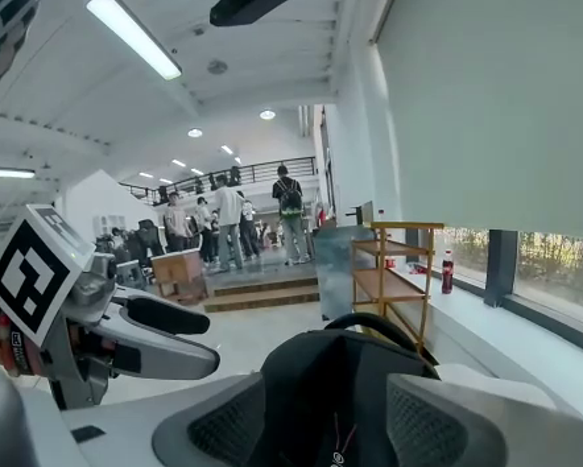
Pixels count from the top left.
- What's the as-the-crow-flies distance from the spot at [467, 260] to the spot at [363, 139] in m?
- I'd say 1.47 m.
- Would the spot at [450, 145] be more than 0.41 m from the camera in this shot? Write 1 for yes and 0 for no.
- 1
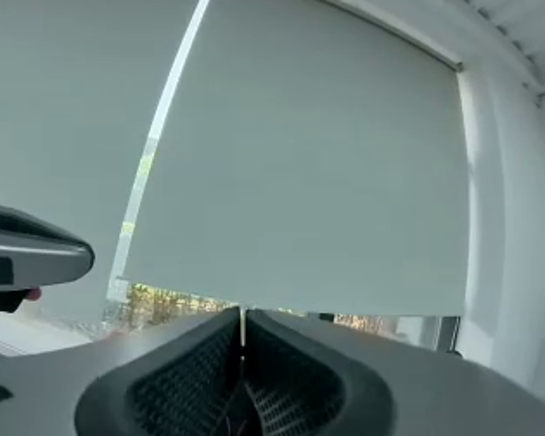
- What's the as-the-crow-flies distance from the spot at [282, 282] to the spot at [258, 248] in m?
- I'd say 0.18 m.
- Would the spot at [182, 230] be more than 2 m from the camera in this shot? Write 1 for yes and 0 for no.
- 0
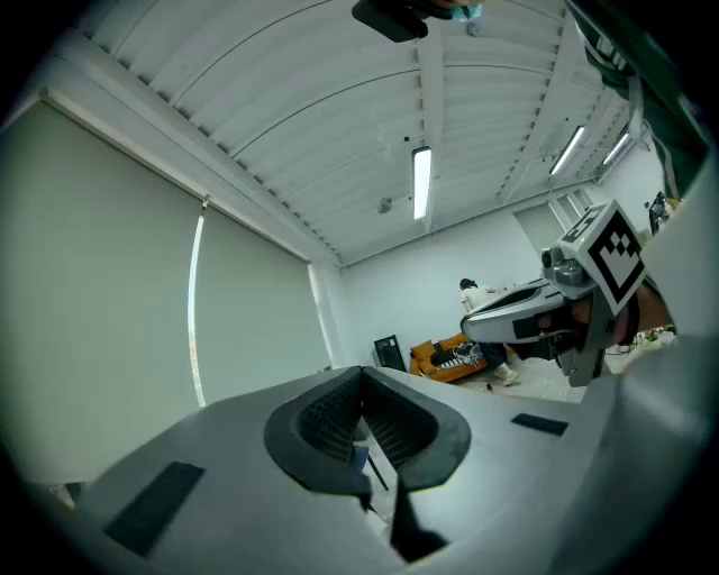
- What's the as-the-crow-flies distance from the spot at [364, 338] to the spot at [363, 152] in m?
- I'd say 3.40 m.
- Would the spot at [240, 169] be more than 0.8 m from the camera in this shot? Write 1 for yes and 0 for no.
- 1
